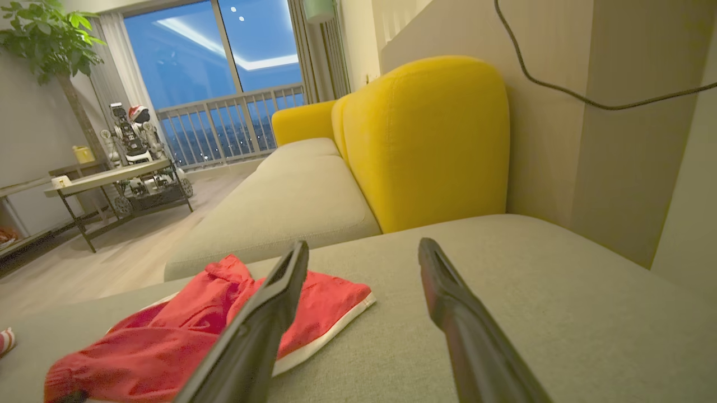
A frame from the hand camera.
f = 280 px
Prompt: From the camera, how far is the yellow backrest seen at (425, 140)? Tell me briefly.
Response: Roughly 555 millimeters from the viewpoint.

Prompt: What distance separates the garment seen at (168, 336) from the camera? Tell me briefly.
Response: I'd estimate 271 millimeters.

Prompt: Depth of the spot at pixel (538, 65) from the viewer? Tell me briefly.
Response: Somewhere near 483 millimeters.

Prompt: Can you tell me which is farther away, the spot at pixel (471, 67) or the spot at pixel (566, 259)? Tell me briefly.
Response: The spot at pixel (471, 67) is deeper.

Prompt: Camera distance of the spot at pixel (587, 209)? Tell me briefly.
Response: Depth: 464 millimeters.

